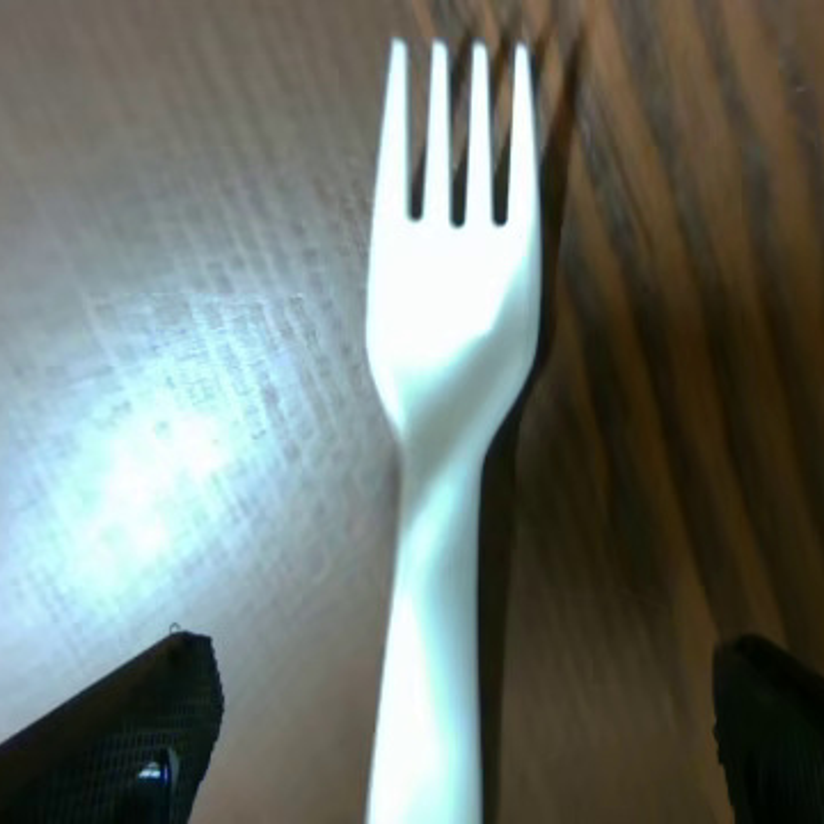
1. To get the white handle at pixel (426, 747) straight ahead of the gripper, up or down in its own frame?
down
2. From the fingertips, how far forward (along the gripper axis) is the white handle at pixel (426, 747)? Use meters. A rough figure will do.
around 0.02 m
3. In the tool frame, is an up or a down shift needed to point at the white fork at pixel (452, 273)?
up
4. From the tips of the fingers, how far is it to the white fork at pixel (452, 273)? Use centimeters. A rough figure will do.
around 6 cm
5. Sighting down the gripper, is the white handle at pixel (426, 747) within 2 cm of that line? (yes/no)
no
